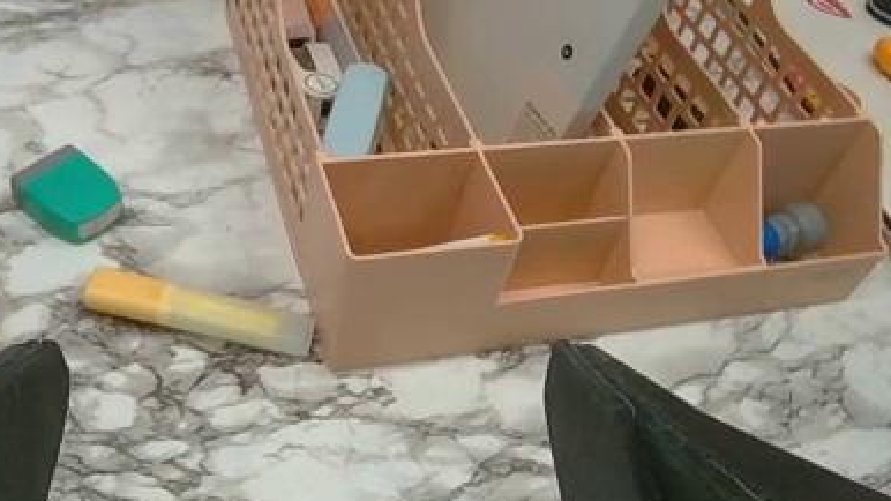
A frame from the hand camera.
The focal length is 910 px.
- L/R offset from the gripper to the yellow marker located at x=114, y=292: left by 10.9 cm
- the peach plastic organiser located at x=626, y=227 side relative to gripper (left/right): right
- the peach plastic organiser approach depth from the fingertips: 23.2 cm
